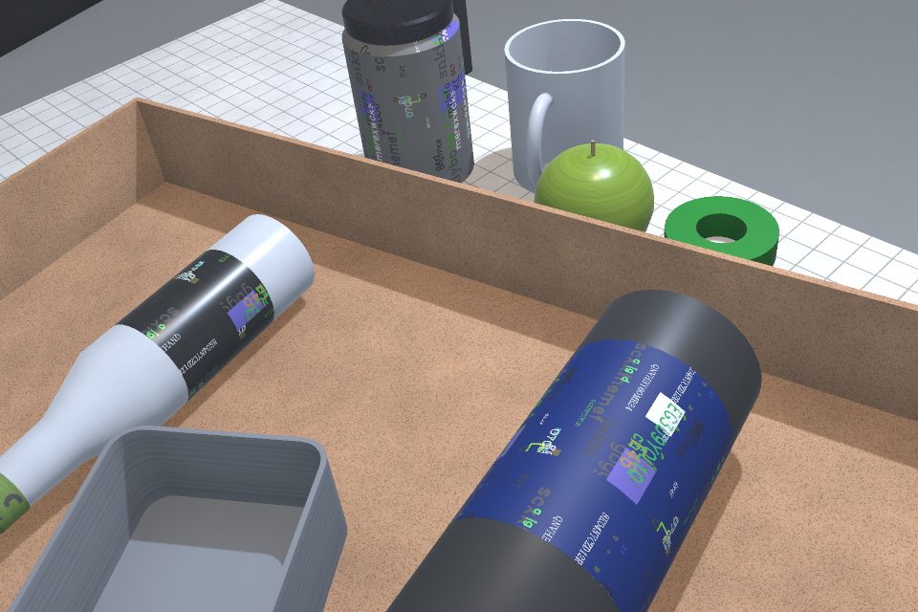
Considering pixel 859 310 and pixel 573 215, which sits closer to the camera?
pixel 859 310

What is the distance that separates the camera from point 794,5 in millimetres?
2756

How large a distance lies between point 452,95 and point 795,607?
0.40m

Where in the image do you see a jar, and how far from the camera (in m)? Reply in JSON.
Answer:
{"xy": [409, 84], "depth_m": 0.638}

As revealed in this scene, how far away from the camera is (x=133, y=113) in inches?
27.92

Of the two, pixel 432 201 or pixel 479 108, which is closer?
pixel 432 201

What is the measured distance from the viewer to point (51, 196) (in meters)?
0.67

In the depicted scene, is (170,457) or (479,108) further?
(479,108)

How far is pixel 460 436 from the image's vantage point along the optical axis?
523mm

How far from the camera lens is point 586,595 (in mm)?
356

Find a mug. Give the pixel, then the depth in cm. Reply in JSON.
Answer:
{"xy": [562, 95], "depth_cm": 63.3}

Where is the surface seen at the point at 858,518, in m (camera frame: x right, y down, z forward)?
(0.192, 0.102, 0.458)

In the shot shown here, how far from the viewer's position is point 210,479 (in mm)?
491

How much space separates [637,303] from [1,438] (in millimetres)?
375

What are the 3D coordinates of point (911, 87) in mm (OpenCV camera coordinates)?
(1118, -539, 2351)

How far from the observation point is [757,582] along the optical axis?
43.7cm

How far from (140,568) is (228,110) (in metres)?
0.48

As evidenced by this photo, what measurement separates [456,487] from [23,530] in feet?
0.76

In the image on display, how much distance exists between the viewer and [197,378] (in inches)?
21.29
